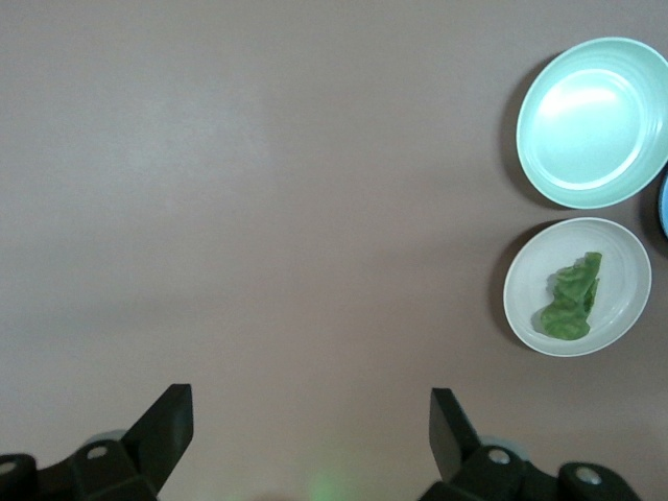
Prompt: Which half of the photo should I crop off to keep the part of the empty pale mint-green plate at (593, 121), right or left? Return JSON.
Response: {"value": "left"}

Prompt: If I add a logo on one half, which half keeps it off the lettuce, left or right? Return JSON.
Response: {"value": "left"}

